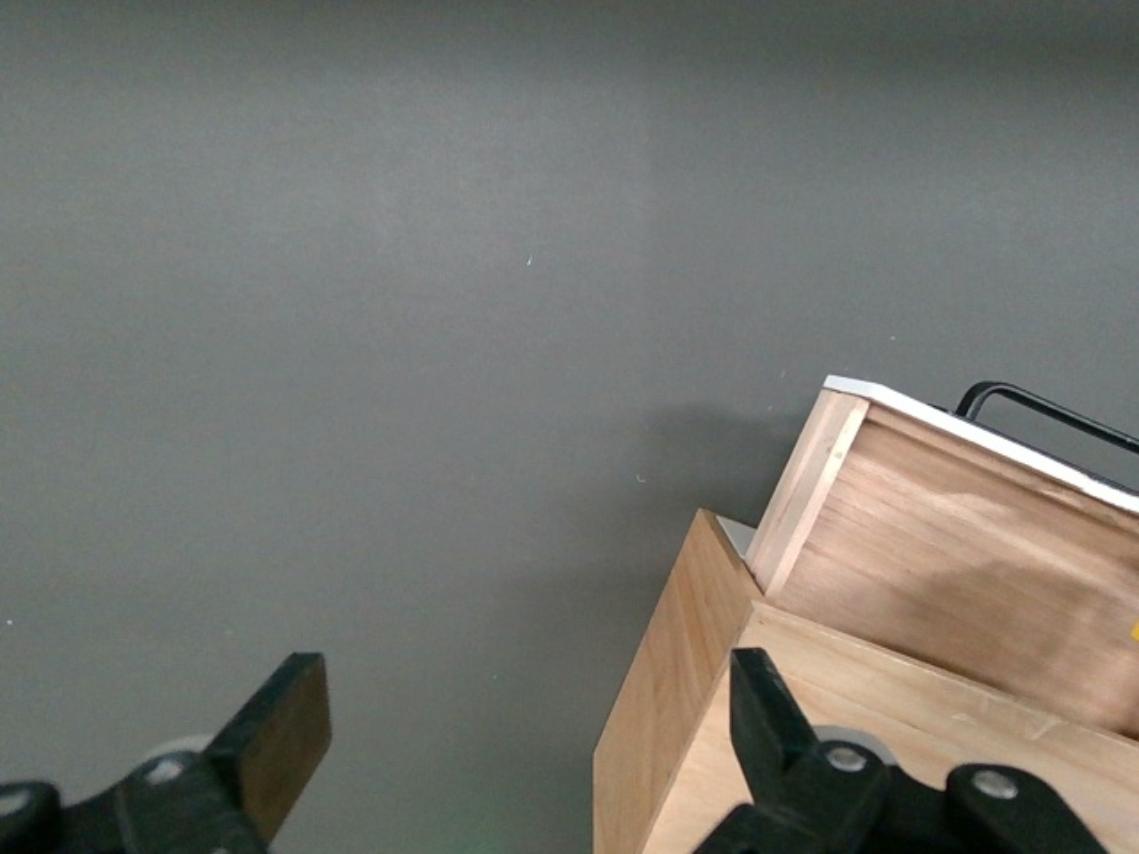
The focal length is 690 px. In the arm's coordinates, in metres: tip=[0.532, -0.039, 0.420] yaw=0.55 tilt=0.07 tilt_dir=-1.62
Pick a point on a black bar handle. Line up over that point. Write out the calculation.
Black bar handle: pixel (974, 399)
Where the gripper would land: (581, 438)
Offset right in the image: about 0.246 m
Offset up in the image: about 0.042 m
Image right, in the arm's axes = (cos(yaw), sin(yaw)) = (cos(0.55), sin(0.55)) = (0.853, 0.523)
Image up, in the arm's axes = (-sin(yaw), cos(yaw)) = (-0.523, 0.853)
Move = offset right * image right + offset up * image up = 0.246 * (0.853, 0.523) + 0.042 * (-0.523, 0.853) = (0.188, 0.164) m
New position = tip + move = (0.532, -0.039) + (0.188, 0.164) = (0.720, 0.125) m
Distance to move = sqrt(0.188^2 + 0.164^2) = 0.249 m
Lined up before the move (within 0.02 m)? 0.249 >= 0.02, so no
